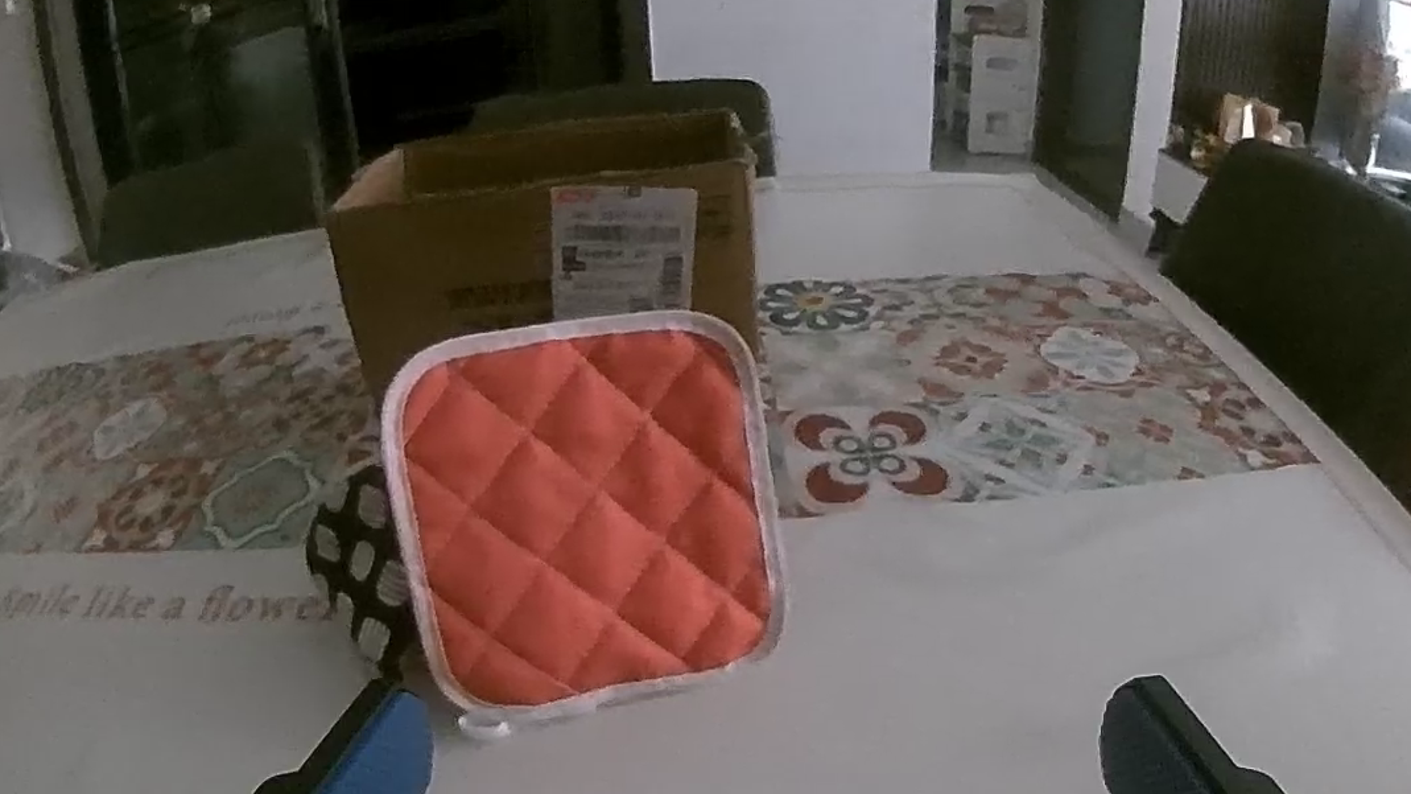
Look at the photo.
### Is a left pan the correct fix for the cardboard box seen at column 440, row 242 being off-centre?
yes

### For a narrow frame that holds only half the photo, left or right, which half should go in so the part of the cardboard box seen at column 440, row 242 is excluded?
right

